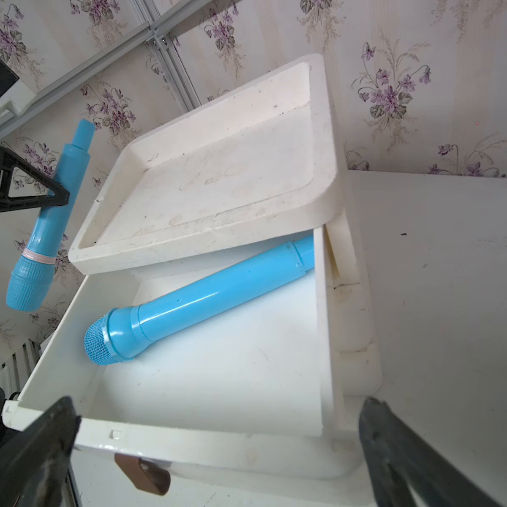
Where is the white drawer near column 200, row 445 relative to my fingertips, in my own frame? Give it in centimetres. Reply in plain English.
The end effector reaches the white drawer with its fingertips after moving 0.7 cm left, 5.3 cm down and 2.2 cm forward.
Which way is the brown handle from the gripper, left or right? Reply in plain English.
From the hand's current position, the brown handle is to the left.
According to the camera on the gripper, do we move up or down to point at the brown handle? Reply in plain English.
Judging by the wrist camera, the tool tip reaches alignment with the brown handle by moving down.
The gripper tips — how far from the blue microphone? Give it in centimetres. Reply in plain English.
The blue microphone lies roughly 15.9 cm from the fingertips.
